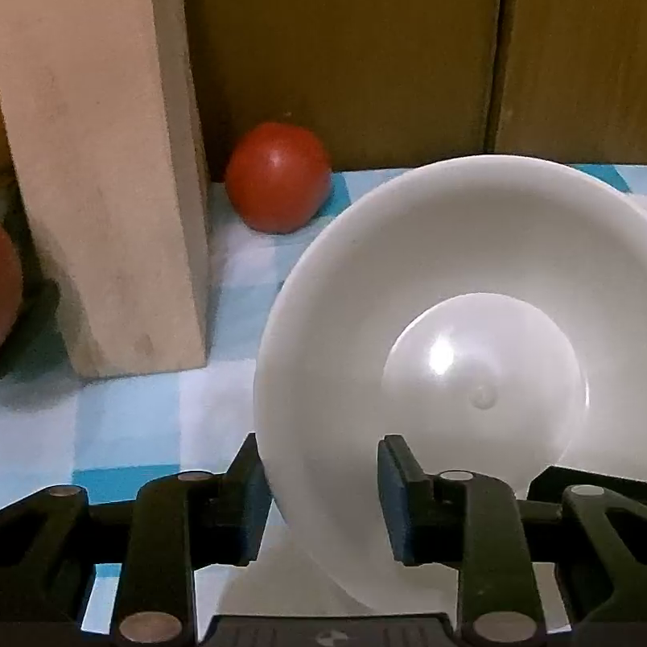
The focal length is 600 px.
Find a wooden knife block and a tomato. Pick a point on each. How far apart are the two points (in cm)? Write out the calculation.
Wooden knife block: at (84, 10), depth: about 19.6 cm
Tomato: at (277, 171), depth: about 34.5 cm
Gap across the image: about 7.1 cm
Depth gap = 34.5 - 19.6 = 14.9 cm
Distance = sqrt(gap across the image^2 + depth gap^2) = sqrt(7.1^2 + 14.9^2) = 16.5 cm
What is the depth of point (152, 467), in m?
0.267
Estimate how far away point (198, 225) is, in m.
0.317
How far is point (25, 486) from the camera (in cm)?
25.7
